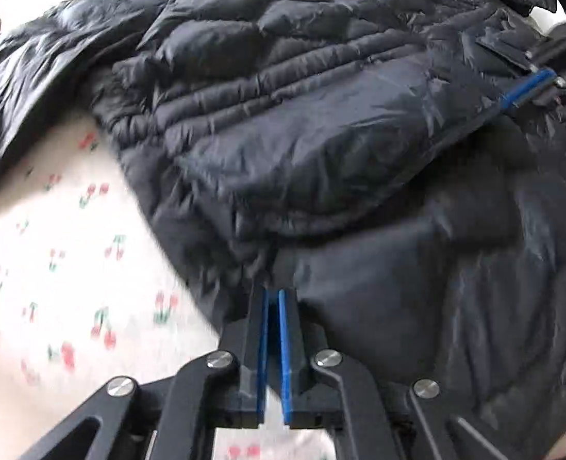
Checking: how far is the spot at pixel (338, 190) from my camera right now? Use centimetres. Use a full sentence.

The estimated depth of the spot at pixel (338, 190) from the camera is 13.9 cm.

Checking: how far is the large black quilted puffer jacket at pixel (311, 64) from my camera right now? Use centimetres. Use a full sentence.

The estimated depth of the large black quilted puffer jacket at pixel (311, 64) from the camera is 18.6 cm.

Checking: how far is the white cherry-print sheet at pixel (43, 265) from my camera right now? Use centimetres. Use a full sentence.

The estimated depth of the white cherry-print sheet at pixel (43, 265) from the camera is 12.8 cm.

